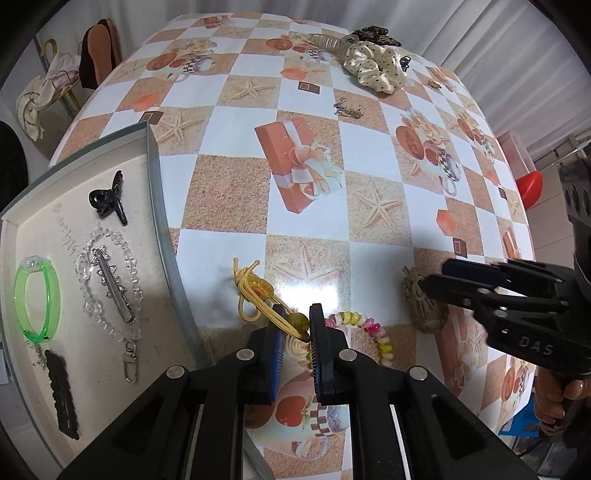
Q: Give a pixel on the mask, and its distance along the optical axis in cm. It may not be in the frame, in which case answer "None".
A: None
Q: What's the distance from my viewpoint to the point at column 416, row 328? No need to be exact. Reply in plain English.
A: Maybe 17 centimetres.
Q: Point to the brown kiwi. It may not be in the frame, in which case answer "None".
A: None
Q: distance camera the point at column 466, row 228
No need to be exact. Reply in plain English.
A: It's roughly 21 centimetres from the lens.
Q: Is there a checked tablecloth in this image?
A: yep
